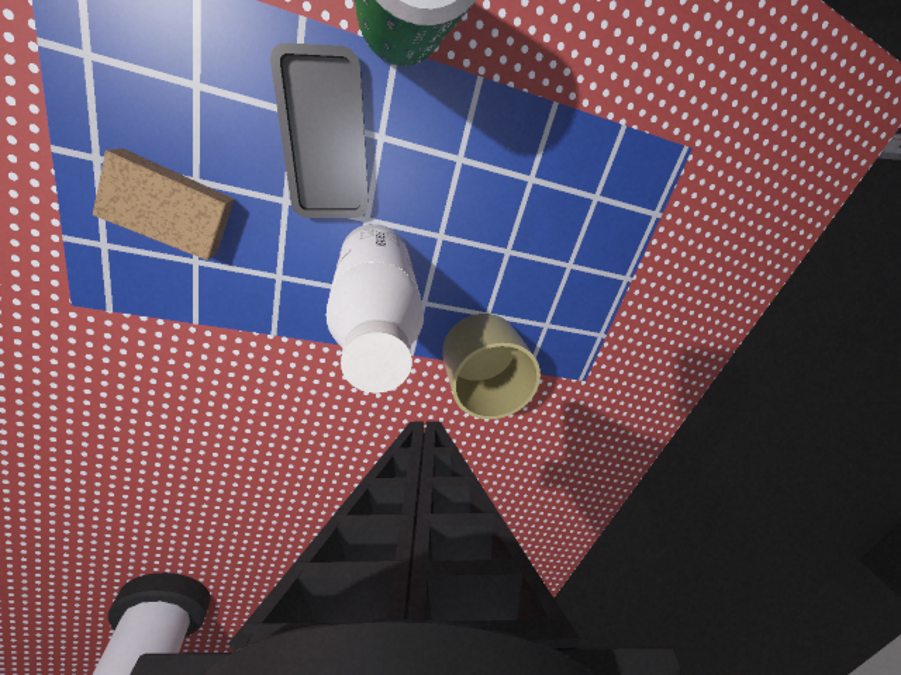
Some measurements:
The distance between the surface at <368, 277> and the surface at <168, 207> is 157 millimetres.
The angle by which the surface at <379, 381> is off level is 0°.
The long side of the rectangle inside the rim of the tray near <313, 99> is 89 millimetres.
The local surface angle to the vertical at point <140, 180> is 90°.
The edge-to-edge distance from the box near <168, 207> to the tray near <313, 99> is 39 millimetres.
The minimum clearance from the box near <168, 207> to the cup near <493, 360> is 184 millimetres.
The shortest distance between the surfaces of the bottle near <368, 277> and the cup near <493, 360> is 62 millimetres.
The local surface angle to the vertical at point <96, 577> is 90°.
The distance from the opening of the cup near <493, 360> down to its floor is 52 millimetres.
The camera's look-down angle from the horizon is 61°.
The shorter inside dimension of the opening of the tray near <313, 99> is 41 millimetres.
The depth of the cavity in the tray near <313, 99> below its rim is 8 millimetres.
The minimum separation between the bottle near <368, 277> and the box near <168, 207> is 76 millimetres.
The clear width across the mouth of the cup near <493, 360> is 65 millimetres.
